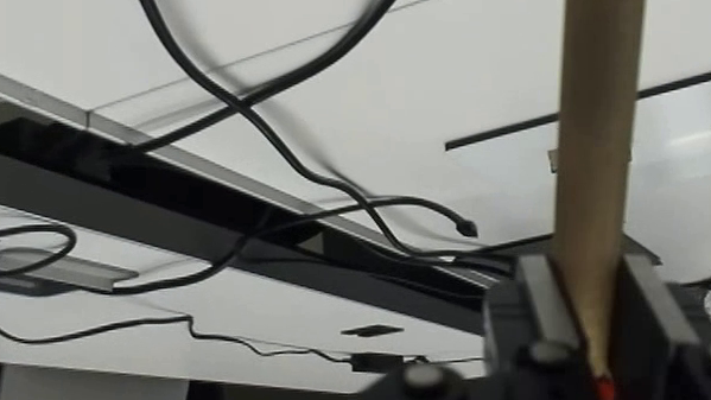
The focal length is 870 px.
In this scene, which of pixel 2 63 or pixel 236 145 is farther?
pixel 236 145

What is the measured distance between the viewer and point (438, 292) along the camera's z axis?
56.44 inches

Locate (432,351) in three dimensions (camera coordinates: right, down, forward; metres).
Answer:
(0.165, 0.324, 1.841)

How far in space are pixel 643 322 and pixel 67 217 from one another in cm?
70.5

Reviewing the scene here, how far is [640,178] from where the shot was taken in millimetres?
751

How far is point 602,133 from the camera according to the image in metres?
0.15

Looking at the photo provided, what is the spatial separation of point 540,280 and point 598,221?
0.60 inches

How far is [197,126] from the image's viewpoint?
57.1cm

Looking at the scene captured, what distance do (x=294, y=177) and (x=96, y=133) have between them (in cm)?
17.9

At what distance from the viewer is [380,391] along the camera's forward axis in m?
0.12

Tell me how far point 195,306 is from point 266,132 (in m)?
0.68

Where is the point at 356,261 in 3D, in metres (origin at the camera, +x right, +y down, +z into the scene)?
(0.003, 0.082, 1.150)

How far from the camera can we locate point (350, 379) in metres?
2.18

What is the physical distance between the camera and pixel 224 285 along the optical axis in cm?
108.0

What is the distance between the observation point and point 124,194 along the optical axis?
2.770ft

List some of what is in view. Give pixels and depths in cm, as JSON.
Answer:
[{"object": "small bat", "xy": [600, 82], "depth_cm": 14.2}]

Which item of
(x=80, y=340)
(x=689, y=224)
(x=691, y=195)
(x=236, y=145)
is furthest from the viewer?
(x=80, y=340)

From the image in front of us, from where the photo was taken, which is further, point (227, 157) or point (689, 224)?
point (689, 224)
